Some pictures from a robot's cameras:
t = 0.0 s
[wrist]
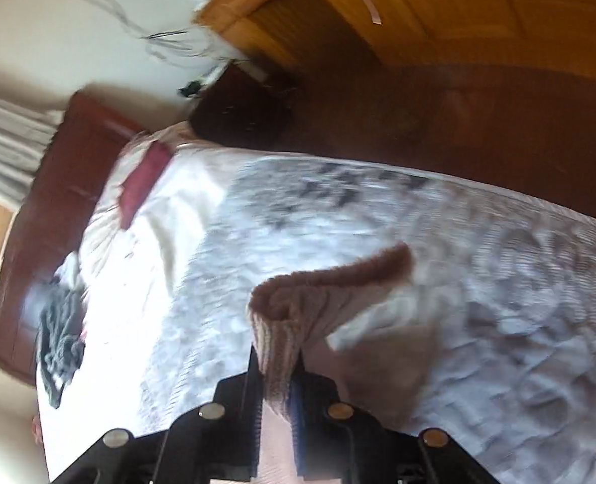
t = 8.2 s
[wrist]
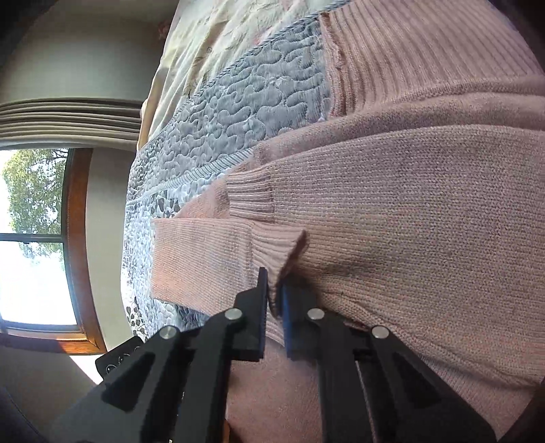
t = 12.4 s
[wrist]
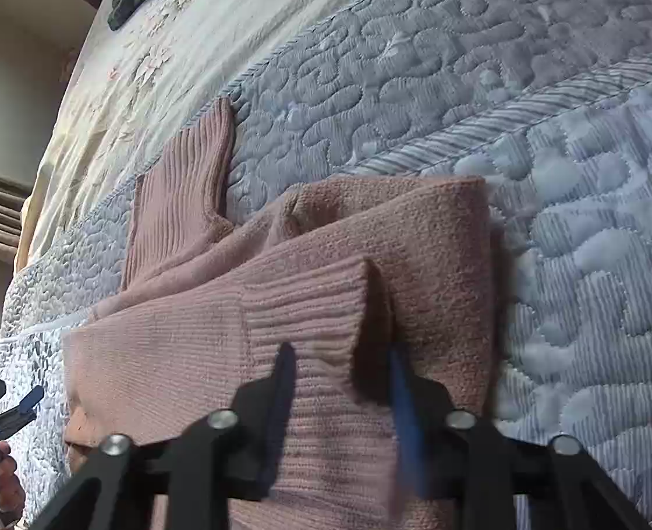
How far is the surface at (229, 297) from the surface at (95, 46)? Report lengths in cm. 125.5
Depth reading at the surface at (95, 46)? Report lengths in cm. 85.5
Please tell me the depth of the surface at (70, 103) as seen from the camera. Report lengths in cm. 77.9
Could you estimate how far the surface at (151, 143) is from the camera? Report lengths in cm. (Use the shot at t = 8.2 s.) 49.2
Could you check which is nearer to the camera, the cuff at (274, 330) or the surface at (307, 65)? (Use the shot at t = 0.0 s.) cuff at (274, 330)
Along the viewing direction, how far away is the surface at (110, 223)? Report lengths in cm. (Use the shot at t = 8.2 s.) 105.4
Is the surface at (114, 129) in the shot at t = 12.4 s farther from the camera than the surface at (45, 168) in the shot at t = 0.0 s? no
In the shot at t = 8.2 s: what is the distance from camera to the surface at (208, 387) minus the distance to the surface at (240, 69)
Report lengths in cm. -18.1
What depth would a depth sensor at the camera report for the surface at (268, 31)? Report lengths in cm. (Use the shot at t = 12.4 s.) 28.3
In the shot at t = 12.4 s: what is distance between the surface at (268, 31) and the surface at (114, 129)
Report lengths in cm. 37.5
